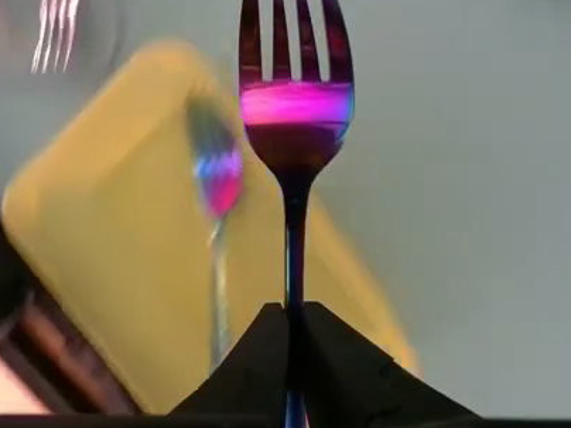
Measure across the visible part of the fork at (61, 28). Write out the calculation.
Physical size ≈ 2.2 cm
Edges: (39, 25), (76, 30)
Apparent size = √((76 − 39)² + (30 − 25)²) = 37 px
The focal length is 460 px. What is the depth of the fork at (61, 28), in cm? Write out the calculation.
Depth = focal length × physical size ÷ apparent size = 460 × 2.2 ÷ 37 = 27.4 cm
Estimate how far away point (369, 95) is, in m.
0.232
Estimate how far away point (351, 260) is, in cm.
25.5
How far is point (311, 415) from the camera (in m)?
0.087
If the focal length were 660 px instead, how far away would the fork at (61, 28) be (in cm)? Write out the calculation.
Depth = focal length × physical size ÷ apparent size = 660 × 2.2 ÷ 37 = 39.2 cm
